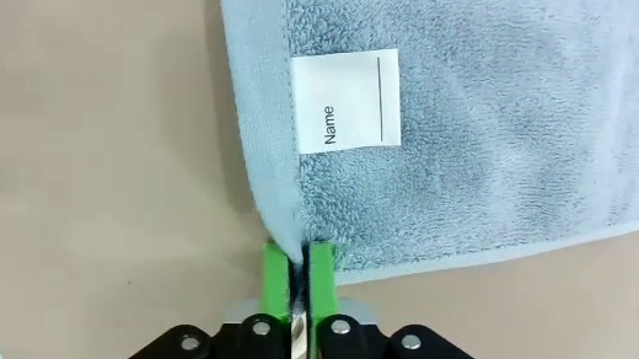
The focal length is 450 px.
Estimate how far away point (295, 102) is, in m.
0.135
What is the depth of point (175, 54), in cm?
12.8
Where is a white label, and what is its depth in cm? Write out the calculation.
Pixel: (345, 92)
Edge pixels: (295, 106), (398, 97)
Apparent size = sqrt((398 - 295)^2 + (106 - 97)^2) = 103 px
Actual size ≈ 3.3 cm
Distance = focal length * actual size / apparent size = 450 * 3.3 / 103 = 14.4 cm
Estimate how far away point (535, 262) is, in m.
0.170
